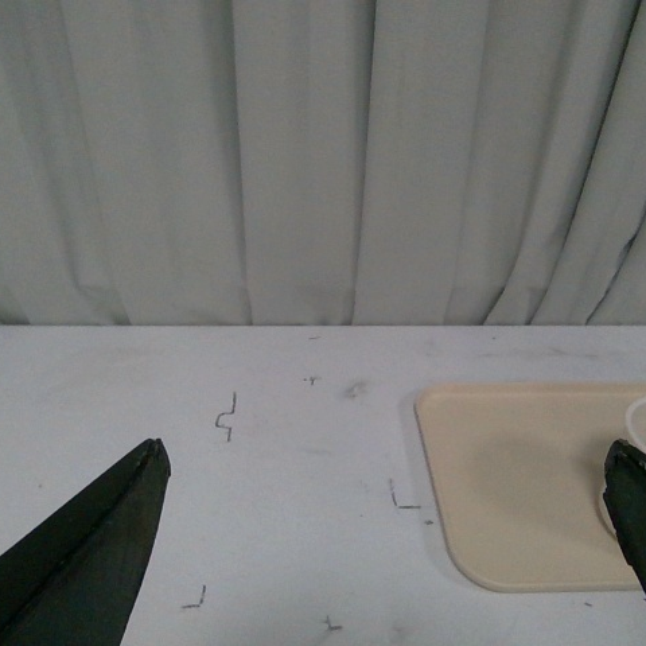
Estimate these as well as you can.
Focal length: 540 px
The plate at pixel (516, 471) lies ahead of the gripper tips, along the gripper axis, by 0.247 metres.
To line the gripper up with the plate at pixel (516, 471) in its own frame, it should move 0.148 metres right and 0.252 metres down.
